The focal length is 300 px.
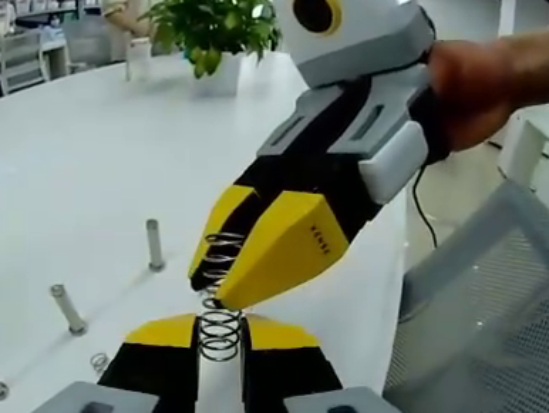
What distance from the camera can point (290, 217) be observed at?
9.6 centimetres

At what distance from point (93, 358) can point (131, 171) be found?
29.8cm

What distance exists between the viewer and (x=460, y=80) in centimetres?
13.7

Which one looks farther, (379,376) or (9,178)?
(9,178)

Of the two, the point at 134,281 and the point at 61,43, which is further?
the point at 61,43

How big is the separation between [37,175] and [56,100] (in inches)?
18.24

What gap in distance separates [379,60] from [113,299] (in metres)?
0.275

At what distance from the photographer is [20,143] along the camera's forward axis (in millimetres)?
433

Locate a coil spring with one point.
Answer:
(221, 322)

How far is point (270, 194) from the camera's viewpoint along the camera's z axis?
130 millimetres

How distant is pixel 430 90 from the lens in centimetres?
11.3

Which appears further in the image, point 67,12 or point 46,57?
point 67,12

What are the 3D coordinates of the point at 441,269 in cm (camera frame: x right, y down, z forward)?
(18.4, 7.1, 28.8)

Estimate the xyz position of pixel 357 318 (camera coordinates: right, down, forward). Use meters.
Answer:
(0.083, 0.108, 0.271)

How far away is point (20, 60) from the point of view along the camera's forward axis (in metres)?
1.793

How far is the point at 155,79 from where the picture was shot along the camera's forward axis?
0.902 meters

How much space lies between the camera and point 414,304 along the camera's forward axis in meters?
0.305

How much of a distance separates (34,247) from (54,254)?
0.106ft
